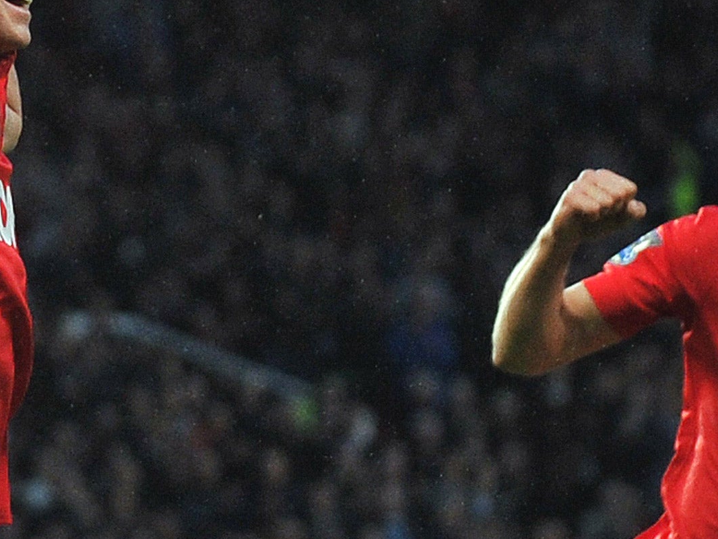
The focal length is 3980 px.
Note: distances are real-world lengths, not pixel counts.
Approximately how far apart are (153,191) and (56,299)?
2.31 metres

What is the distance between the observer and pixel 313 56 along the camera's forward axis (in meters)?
31.6

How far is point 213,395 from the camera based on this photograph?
1000 inches

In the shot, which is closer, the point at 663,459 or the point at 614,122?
the point at 663,459

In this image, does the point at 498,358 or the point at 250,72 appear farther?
the point at 250,72

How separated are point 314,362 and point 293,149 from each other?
3421mm

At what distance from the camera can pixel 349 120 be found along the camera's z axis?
3041 cm

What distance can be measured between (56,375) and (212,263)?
10.8 feet

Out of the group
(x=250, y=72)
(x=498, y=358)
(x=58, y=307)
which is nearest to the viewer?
(x=498, y=358)

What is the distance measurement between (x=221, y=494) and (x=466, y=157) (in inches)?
297

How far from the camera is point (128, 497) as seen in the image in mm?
22388

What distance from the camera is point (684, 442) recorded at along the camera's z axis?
9.40 metres

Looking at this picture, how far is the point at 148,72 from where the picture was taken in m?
30.3

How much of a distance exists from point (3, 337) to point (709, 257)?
2281 mm

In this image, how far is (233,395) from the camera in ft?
83.5

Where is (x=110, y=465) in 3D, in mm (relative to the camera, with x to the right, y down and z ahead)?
(-1441, 1137, 23015)

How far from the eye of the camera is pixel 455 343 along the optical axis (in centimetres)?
2742

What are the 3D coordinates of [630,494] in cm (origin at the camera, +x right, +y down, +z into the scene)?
(172, 142, 2514)

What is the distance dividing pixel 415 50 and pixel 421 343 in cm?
582

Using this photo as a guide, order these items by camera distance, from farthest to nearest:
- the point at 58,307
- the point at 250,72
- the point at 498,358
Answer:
the point at 250,72 → the point at 58,307 → the point at 498,358

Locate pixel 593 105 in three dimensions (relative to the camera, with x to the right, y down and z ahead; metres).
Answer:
(1.88, -1.32, 32.06)

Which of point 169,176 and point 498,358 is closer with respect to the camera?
point 498,358

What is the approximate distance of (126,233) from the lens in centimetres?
2687
